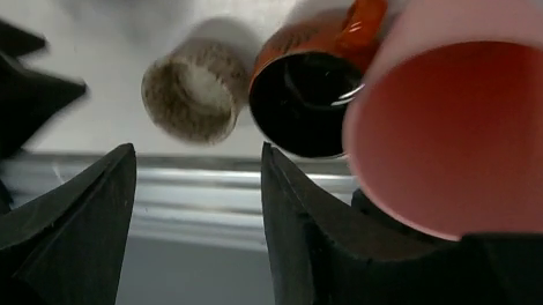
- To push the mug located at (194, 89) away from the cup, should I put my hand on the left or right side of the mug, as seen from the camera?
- right
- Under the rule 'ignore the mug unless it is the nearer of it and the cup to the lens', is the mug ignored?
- yes
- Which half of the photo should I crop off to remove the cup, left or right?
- right
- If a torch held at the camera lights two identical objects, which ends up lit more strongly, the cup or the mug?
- the cup
